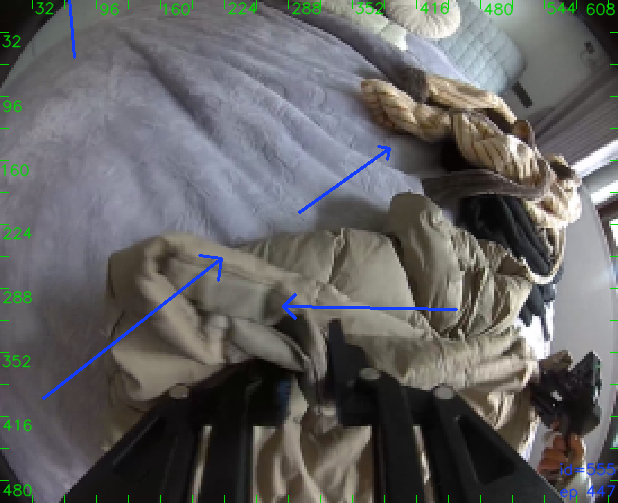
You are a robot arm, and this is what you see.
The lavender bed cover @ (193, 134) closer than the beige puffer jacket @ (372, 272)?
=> No.
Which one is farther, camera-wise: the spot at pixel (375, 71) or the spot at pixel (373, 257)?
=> It's the spot at pixel (375, 71).
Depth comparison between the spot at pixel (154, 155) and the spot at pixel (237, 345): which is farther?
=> The spot at pixel (154, 155) is the more distant one.
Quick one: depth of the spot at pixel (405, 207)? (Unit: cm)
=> Looks like 22.1 cm.
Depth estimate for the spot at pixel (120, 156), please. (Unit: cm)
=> I'd estimate 18.2 cm.
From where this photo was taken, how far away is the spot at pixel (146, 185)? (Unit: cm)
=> Estimated at 18.6 cm.
